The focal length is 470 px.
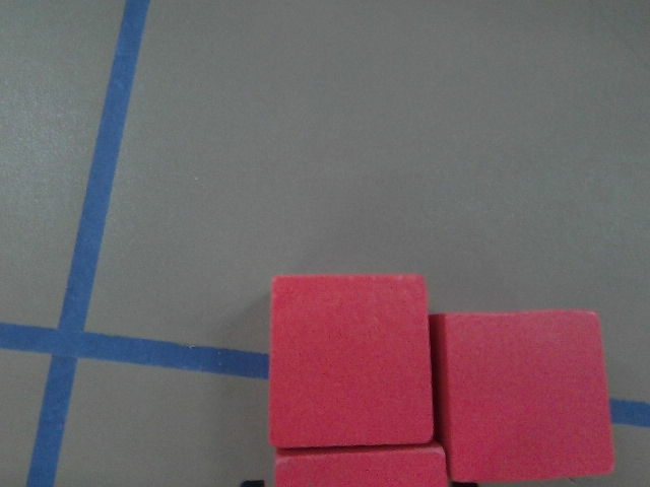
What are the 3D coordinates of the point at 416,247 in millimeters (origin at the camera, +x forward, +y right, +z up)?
(200, 39, -1)

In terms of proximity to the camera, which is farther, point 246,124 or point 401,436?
point 246,124

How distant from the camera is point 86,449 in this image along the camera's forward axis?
0.179m

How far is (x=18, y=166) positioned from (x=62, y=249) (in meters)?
0.040

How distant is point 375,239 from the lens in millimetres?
200

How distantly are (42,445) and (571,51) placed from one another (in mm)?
282

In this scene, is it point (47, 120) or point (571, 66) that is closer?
point (47, 120)

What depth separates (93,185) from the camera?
195 millimetres

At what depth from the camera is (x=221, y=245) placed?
195 mm

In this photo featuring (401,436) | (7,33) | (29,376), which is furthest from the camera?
(7,33)

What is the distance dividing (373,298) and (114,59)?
0.156m

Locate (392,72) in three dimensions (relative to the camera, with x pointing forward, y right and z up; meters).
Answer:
(0.213, 0.030, 0.078)

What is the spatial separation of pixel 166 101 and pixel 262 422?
140 mm

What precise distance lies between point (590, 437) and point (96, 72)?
231mm

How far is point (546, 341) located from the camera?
147 mm

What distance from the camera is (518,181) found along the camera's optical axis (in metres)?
0.208

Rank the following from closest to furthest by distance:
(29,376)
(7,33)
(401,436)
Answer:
(401,436) < (29,376) < (7,33)

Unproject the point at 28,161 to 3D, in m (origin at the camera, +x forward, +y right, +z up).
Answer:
(0.195, -0.123, 0.035)

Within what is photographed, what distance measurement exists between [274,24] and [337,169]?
73mm

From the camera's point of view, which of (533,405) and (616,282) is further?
(616,282)

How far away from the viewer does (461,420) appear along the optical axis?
0.465 feet

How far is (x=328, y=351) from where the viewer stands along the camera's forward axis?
0.472ft

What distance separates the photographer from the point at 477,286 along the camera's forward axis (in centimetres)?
20.0
